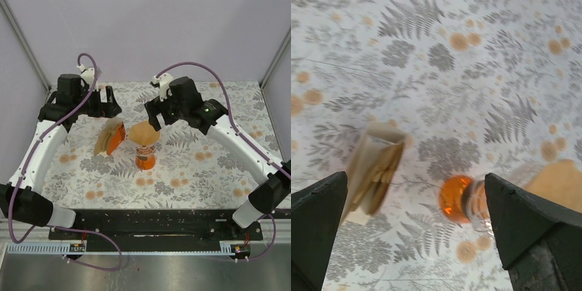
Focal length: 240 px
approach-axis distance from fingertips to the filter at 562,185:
5 cm
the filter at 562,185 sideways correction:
right by 15 cm
